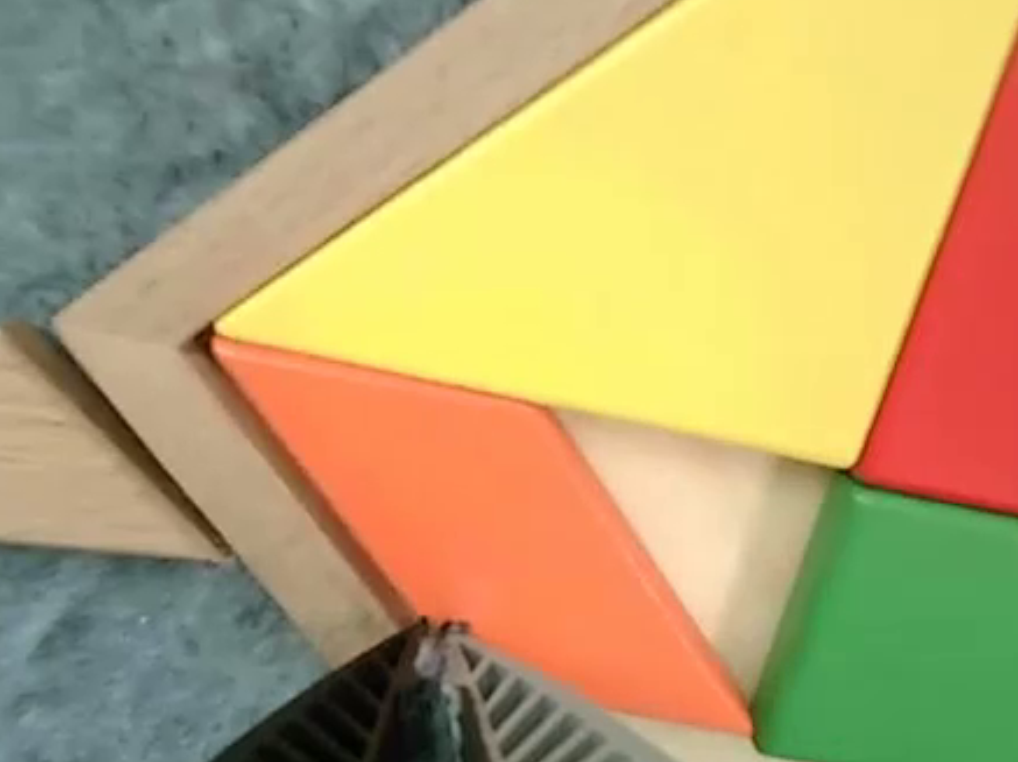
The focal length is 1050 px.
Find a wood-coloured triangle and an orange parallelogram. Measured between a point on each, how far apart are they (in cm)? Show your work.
Wood-coloured triangle: pixel (15, 455), depth ≈ 11.5 cm
Orange parallelogram: pixel (492, 530), depth ≈ 11.9 cm
Difference in the image plane ≈ 5.3 cm
Depth difference = 11.9 - 11.5 = 0.4 cm
Distance = √(difference in the image plane² + depth difference²) = √(5.3² + 0.4²) = 5.3 cm
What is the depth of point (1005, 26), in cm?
9.5
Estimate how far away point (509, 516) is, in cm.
11.8
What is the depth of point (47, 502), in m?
0.12
